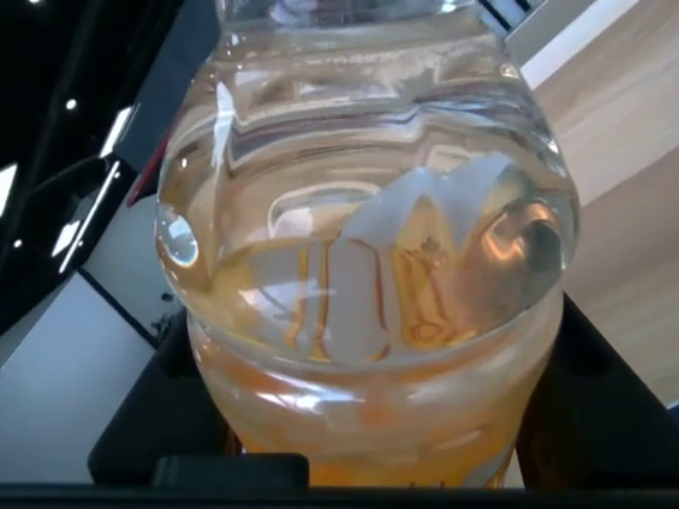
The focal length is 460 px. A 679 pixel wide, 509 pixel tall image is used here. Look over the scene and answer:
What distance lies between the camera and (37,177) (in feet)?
13.539

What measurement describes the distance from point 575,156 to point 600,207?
0.058 m

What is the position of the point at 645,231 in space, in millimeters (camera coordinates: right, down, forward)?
(259, -20, 395)

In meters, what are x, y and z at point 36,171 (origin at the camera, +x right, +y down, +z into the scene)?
(-2.652, -0.724, 4.046)

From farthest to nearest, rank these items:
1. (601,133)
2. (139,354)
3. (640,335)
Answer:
(139,354)
(601,133)
(640,335)

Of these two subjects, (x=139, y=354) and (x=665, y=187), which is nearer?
(x=665, y=187)

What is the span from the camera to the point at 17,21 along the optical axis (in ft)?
9.311

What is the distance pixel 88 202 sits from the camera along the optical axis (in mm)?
5206

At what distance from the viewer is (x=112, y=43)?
380.4 centimetres

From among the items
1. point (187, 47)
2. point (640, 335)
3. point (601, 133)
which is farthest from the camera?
point (187, 47)

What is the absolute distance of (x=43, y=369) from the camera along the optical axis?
0.647 meters

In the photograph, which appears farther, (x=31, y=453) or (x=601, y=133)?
(x=31, y=453)

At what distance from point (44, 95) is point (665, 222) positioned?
4.153m

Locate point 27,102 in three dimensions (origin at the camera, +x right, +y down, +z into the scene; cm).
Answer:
(-228.1, -111.3, 338.2)

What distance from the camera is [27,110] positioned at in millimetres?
3452

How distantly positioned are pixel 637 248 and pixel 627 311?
0.223 feet

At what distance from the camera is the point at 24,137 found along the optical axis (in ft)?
11.877

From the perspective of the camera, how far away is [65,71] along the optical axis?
11.536ft

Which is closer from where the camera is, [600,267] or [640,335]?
[640,335]

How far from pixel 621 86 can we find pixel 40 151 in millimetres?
4555

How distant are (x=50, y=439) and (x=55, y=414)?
0.146 feet

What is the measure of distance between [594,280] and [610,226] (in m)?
0.067

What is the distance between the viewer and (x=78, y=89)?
150.25 inches
